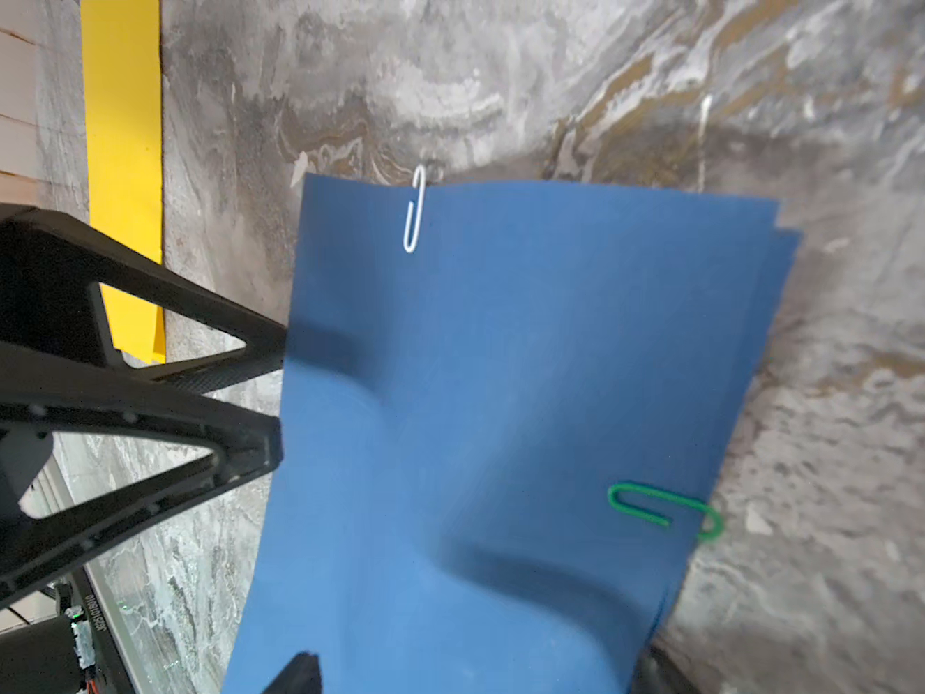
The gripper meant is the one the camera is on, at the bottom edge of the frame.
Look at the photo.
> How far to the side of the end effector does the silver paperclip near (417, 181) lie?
1.9 cm to the left.
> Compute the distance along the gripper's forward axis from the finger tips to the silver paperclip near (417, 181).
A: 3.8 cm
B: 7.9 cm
B
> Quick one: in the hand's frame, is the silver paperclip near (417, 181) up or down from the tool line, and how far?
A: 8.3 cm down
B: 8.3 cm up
B
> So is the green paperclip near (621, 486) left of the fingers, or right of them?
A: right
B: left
A
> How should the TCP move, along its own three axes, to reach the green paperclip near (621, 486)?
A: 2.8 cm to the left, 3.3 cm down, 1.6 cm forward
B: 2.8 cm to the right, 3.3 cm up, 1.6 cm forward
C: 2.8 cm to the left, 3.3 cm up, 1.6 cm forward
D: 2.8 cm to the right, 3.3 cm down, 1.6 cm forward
B
